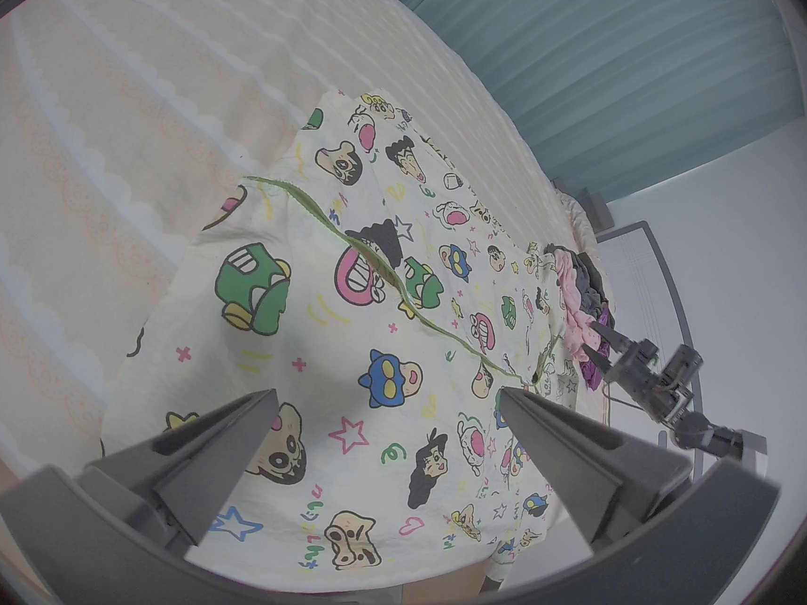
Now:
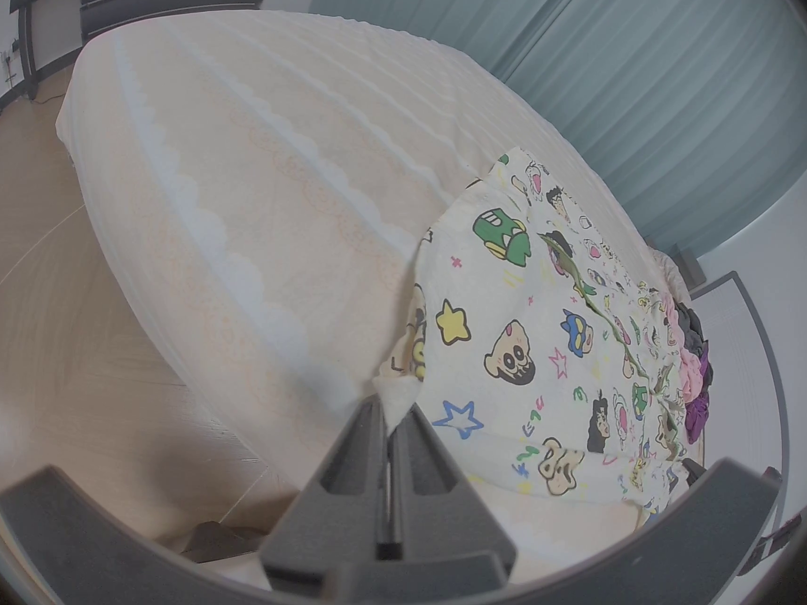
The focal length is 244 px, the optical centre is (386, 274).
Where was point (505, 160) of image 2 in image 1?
[316, 121]
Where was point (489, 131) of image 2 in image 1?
[329, 76]
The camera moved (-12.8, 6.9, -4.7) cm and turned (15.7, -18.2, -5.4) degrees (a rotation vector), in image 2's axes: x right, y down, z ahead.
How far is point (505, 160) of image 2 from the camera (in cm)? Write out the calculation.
In image 1: (316, 121)
Lens distortion: too large to triangulate
Estimated depth ≈ 26.3 cm
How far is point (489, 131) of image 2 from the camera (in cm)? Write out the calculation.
In image 1: (329, 76)
Lens distortion: too large to triangulate
Estimated depth ≈ 33.5 cm
